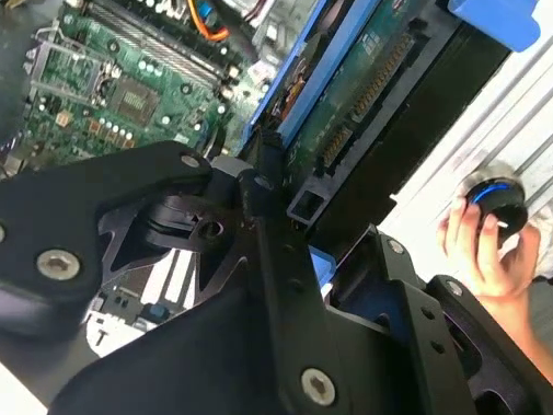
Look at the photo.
| the surface at [153, 123] distance from viewpoint | 43.4 cm |
| distance camera to the disk at [366, 92] | 10.8 cm |
| estimated depth of the surface at [284, 382] | 6.1 cm |
| range delta the surface at [424, 130] minus the surface at [260, 414] | 4.3 cm |
